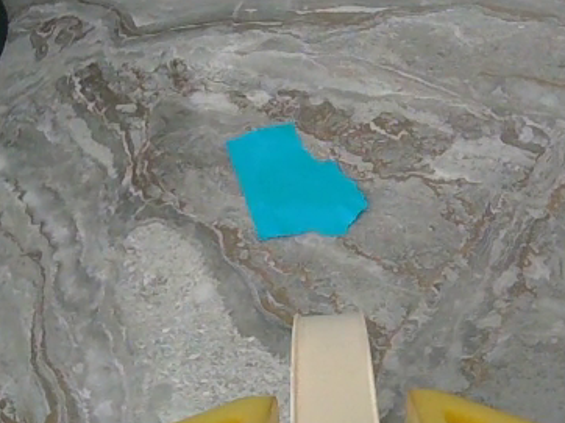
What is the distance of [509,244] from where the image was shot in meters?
0.30

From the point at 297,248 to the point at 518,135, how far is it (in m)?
0.14

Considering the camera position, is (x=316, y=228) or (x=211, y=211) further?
(x=211, y=211)

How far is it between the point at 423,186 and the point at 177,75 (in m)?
0.20

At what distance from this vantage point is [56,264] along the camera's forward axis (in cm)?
36.5

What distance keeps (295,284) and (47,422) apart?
0.14 m

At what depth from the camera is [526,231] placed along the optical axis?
29.7 centimetres

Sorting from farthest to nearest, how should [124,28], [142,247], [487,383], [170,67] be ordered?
[124,28] → [170,67] → [142,247] → [487,383]

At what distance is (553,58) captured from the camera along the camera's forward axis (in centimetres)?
35.0

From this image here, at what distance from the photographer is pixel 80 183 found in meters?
0.39

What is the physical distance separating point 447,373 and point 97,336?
0.595 feet

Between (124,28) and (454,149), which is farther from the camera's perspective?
(124,28)

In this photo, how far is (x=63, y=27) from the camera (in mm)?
490

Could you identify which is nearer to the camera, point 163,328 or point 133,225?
point 163,328

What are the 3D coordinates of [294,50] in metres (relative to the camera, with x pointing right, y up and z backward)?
(0.008, 0.109, -0.410)

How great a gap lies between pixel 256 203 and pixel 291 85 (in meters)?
0.09

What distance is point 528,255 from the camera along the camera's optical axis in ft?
0.95

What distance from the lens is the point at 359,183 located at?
13.37 inches

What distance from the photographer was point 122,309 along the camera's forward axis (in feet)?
1.10

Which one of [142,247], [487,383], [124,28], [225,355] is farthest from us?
[124,28]

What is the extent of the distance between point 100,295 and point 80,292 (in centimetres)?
1.3

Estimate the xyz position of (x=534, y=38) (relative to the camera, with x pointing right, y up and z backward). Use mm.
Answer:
(156, 108, -362)

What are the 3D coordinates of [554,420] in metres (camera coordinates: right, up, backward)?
(0.115, -0.088, -0.250)
